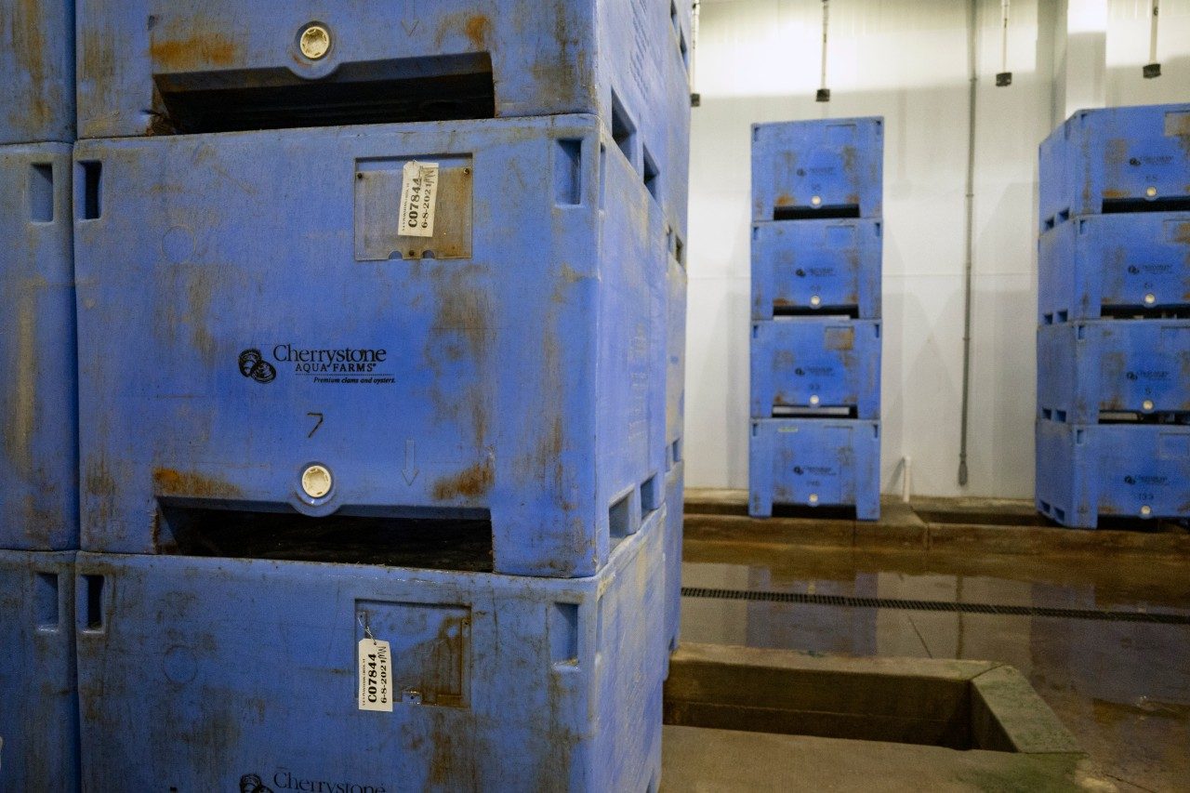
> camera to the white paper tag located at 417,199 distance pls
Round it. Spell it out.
Two hundred twenty-six centimetres.
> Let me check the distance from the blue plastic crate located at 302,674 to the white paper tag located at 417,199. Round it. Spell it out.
One hundred nine centimetres.
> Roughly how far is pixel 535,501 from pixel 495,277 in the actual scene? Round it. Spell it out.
Forty-nine centimetres.
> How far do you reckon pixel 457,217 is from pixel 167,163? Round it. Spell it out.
Seventy centimetres.
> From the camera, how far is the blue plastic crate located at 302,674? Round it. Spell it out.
Two hundred thirty-three centimetres.
